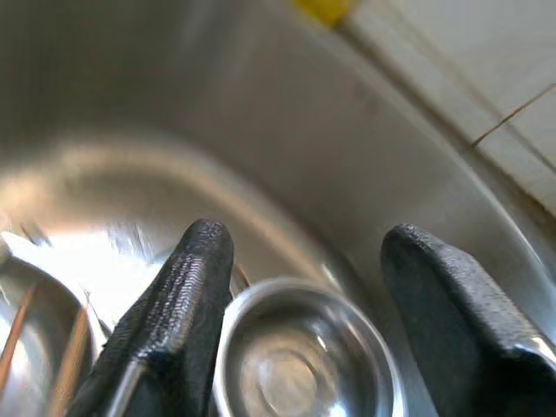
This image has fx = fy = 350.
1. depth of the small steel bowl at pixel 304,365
around 0.323m
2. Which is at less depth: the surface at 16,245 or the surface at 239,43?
the surface at 16,245
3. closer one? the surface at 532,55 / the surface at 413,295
the surface at 413,295
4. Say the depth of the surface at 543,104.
around 0.325m
